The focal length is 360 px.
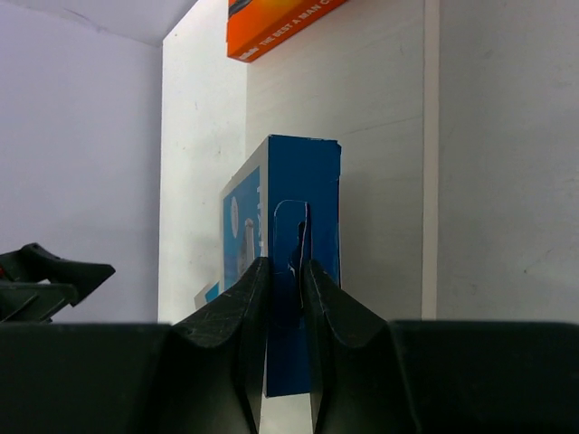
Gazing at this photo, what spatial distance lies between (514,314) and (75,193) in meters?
0.78

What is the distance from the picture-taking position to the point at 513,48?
218 millimetres

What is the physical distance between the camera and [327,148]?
0.474 feet

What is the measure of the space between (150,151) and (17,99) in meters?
0.26

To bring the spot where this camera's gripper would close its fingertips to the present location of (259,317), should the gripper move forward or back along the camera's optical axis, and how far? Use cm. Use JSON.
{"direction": "back", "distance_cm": 6.3}

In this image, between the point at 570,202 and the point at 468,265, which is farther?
the point at 468,265

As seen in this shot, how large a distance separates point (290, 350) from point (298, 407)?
182 millimetres

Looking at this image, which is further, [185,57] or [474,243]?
[185,57]

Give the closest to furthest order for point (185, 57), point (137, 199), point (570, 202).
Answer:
point (570, 202)
point (185, 57)
point (137, 199)

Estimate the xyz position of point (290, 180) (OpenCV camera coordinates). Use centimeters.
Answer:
(0.1, -1.4, 14.2)

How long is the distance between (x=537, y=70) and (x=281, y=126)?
7.11 inches

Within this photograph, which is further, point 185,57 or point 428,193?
point 185,57

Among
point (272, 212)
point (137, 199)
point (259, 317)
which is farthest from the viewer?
point (137, 199)

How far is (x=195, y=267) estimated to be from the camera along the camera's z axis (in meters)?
0.63

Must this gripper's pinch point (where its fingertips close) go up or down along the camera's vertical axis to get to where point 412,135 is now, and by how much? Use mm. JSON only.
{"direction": "up", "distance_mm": 65}

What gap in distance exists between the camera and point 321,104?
0.864 ft

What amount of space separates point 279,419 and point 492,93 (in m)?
0.30

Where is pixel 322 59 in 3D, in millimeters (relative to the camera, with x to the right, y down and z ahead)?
(26, -115, 261)

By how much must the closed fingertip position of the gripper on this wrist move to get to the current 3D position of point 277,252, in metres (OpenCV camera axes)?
(-0.001, -0.005, -0.012)

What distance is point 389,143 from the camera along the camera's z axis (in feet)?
0.71

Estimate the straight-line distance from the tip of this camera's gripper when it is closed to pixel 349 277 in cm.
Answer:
10.5

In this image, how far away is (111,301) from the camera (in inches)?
30.55

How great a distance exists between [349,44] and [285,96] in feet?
0.25

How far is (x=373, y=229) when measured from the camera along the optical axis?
0.23 m

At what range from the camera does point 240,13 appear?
0.31m

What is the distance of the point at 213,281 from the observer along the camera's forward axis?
0.57 m

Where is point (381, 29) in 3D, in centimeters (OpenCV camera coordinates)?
(5.8, -11.6, 21.9)
